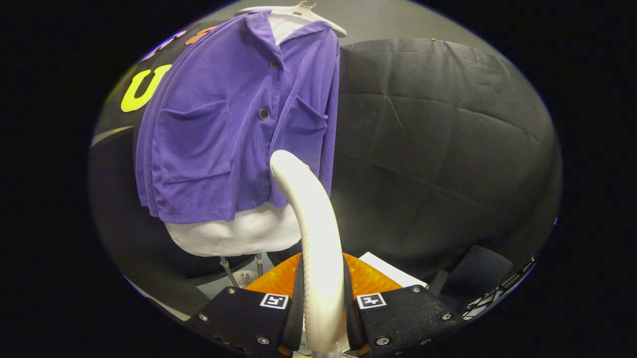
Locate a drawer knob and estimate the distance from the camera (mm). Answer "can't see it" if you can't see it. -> can't see it
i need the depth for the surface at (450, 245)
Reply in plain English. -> The distance from the camera to the surface at (450, 245) is 490 mm.
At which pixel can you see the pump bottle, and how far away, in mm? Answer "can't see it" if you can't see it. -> can't see it
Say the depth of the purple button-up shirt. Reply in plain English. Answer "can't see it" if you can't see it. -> The estimated depth of the purple button-up shirt from the camera is 218 mm.
